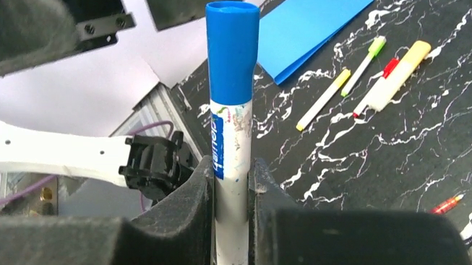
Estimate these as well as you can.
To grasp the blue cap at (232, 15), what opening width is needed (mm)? Maybe 15 millimetres.
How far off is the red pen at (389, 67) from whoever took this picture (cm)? The camera is 45.7 centimetres from the red pen at (389, 67).
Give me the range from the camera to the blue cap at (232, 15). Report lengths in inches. Around 3.5 inches.
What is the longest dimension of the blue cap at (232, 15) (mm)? 33 millimetres.
